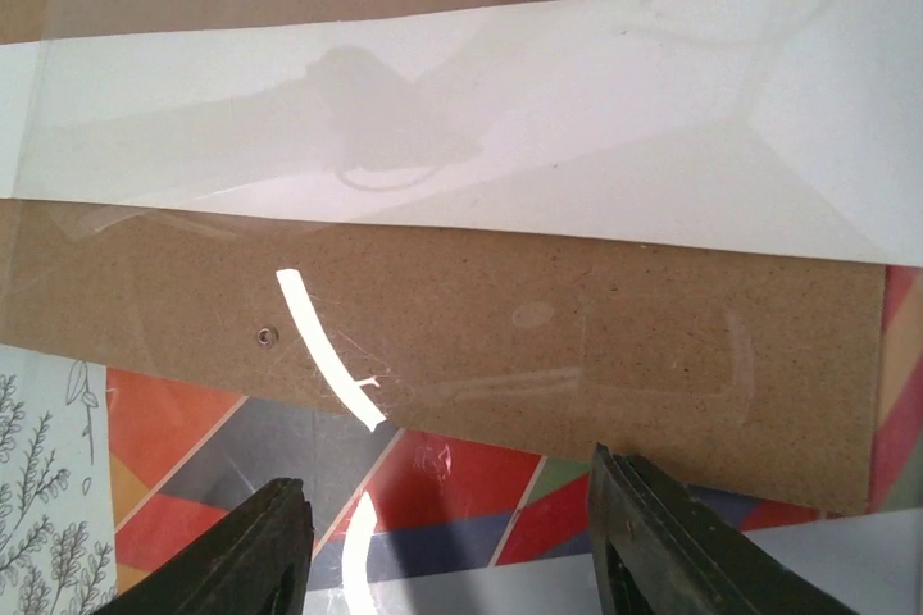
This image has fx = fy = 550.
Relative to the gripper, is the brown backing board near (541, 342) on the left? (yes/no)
No.

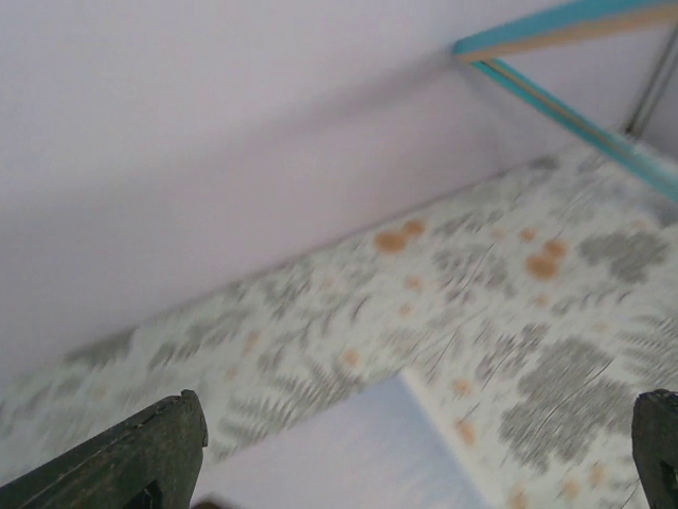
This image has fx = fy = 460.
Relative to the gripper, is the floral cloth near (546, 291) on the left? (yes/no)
No.

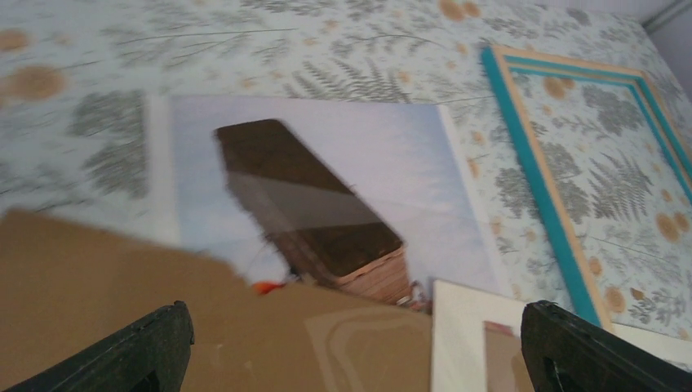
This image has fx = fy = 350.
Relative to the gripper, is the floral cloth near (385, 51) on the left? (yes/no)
No.

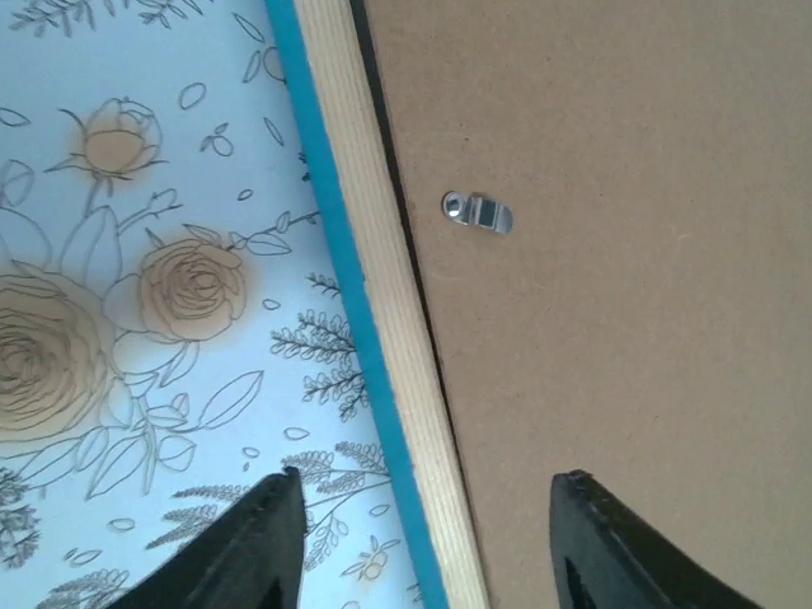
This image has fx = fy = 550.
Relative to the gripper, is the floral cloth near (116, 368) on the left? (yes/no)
Yes.

